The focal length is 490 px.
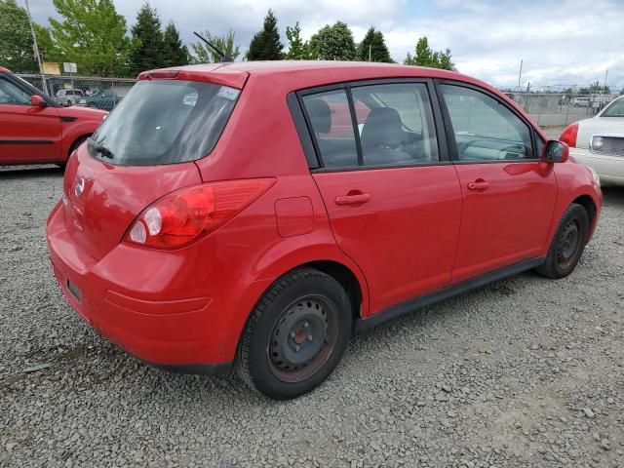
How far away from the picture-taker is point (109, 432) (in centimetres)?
222

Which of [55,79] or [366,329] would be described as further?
[55,79]

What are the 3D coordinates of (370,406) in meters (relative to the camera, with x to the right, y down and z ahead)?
(0.29, 0.87, 2.46)

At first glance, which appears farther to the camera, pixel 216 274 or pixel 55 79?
pixel 55 79

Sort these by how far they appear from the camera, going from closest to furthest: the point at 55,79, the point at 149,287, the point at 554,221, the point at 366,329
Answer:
the point at 149,287, the point at 366,329, the point at 554,221, the point at 55,79

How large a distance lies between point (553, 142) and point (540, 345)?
4.82 ft

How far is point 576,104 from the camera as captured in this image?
2358 centimetres

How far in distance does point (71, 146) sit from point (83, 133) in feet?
0.95

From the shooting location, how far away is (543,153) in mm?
3549

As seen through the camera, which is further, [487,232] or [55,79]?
[55,79]

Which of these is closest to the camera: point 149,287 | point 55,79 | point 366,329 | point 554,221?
point 149,287

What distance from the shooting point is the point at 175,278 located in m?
1.97

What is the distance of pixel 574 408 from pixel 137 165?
2468mm

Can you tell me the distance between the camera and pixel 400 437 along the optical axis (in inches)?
88.6

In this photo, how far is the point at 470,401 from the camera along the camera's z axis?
2.52m

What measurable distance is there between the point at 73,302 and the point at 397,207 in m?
1.74

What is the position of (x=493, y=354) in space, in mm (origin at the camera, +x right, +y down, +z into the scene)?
(1112, 736, 2971)

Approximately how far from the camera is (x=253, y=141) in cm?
218

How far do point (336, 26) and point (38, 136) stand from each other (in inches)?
1676

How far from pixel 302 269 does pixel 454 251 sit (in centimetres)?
117

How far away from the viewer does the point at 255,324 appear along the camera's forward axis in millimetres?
2201

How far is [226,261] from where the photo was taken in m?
2.05

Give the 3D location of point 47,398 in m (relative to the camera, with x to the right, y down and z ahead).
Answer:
(-1.32, 0.82, 2.42)
